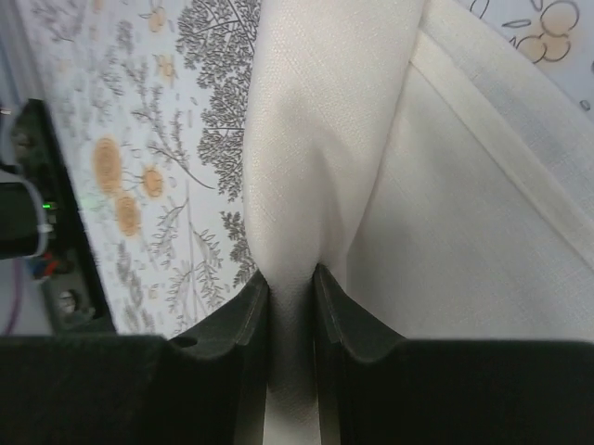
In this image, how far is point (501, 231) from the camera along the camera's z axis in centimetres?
11.8

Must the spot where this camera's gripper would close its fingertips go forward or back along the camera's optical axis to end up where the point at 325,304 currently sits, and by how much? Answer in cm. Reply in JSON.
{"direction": "back", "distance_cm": 5.0}

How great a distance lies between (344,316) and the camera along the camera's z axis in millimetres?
91

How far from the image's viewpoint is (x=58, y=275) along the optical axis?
317 mm

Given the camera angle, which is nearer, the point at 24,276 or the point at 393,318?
the point at 393,318

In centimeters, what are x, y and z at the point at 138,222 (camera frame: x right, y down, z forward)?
(-10.5, -0.3, 24.1)

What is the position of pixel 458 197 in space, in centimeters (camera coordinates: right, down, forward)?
(5.5, -1.0, 12.4)

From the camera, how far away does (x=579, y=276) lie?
0.107 meters

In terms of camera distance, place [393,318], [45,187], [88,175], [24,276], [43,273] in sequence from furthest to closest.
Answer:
[24,276]
[43,273]
[45,187]
[88,175]
[393,318]

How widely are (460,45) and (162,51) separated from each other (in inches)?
6.41

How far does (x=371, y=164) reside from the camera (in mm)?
134

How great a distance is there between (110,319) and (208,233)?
14.6cm

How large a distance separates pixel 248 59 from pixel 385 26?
0.238 feet

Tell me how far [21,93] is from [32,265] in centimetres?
15.9

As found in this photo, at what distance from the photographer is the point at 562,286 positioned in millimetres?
110

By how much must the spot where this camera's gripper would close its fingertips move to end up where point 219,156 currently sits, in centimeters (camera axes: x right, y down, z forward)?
(-3.9, -5.6, 4.0)

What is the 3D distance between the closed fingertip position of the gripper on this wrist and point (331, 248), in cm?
2.0

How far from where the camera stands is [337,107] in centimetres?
12.5

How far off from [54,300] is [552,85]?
0.387 meters

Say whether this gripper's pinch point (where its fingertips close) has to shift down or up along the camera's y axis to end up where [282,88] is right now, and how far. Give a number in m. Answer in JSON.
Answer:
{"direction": "up", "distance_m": 0.066}

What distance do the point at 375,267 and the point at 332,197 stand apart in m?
0.035

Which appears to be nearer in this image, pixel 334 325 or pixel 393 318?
pixel 334 325

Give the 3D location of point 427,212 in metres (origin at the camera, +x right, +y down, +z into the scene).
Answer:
(0.047, -0.005, 0.131)

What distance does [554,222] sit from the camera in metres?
0.109

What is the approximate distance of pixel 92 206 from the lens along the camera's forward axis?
10.88 inches

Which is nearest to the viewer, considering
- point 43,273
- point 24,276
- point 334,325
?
point 334,325

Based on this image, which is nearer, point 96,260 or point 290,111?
point 290,111
